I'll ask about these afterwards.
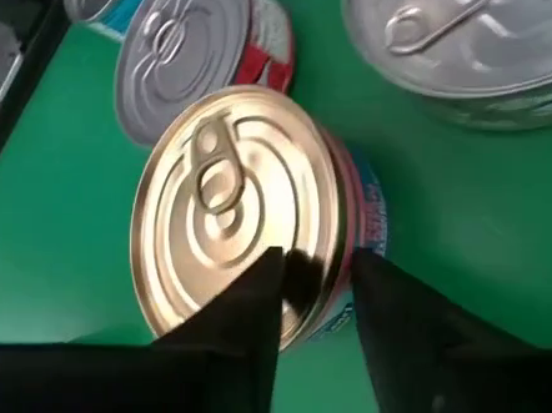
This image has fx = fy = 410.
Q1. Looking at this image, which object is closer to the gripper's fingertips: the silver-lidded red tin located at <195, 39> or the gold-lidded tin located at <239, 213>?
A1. the gold-lidded tin

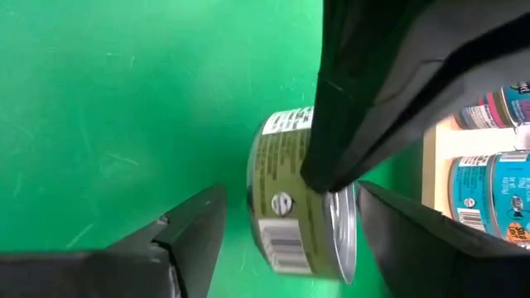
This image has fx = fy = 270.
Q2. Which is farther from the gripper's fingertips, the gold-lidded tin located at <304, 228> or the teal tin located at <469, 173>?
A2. the teal tin

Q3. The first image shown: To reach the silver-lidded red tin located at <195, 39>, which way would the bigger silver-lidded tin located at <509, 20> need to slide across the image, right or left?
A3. left

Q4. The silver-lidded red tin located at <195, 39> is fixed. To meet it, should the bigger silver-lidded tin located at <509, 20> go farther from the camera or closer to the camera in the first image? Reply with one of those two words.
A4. farther

